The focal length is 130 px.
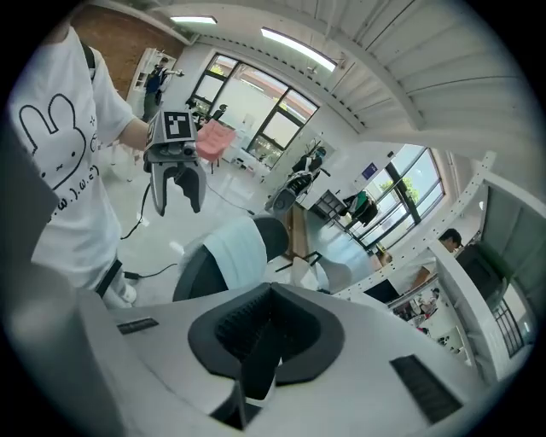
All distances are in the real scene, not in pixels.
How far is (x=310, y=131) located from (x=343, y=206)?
2.270 meters

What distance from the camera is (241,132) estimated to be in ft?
9.234

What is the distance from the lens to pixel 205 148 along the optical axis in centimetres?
206.5

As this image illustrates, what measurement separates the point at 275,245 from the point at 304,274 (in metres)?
1.169

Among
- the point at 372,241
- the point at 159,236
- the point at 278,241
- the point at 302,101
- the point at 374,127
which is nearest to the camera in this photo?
the point at 278,241

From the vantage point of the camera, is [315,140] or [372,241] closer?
[315,140]

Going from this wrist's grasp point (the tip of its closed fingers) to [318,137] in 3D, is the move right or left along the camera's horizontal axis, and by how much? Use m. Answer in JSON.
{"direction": "right", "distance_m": 1.005}

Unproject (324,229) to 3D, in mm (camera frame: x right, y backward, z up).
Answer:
(1440, -3422, -309)

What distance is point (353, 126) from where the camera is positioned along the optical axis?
2.469 meters

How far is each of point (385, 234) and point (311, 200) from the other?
3562mm

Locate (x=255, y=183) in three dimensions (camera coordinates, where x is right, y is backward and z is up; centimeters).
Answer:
(-43.8, -321.1, 89.4)

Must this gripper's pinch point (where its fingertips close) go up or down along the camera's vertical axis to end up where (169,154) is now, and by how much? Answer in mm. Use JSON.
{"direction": "up", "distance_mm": 172}

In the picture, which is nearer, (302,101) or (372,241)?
(302,101)

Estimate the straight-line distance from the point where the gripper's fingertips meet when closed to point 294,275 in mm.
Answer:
1262

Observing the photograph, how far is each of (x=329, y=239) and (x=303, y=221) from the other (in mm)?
984

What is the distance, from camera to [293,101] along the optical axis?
2.666m

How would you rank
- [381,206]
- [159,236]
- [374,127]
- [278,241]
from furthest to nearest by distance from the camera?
1. [381,206]
2. [374,127]
3. [159,236]
4. [278,241]

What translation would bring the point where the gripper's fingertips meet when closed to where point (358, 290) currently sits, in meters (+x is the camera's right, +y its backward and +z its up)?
(0.411, -0.386, -0.288)

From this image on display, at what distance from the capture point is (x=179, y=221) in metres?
1.429

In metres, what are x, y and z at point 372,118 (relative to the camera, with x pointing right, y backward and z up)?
(2.058, -1.857, 2.063)

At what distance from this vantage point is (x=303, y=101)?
261.0 cm

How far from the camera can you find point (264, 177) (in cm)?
338.9

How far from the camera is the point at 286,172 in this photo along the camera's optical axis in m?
2.975

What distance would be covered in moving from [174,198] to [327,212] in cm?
372.9

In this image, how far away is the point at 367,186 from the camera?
327.2 cm

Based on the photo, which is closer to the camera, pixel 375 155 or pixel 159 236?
pixel 159 236

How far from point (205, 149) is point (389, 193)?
203.61 inches
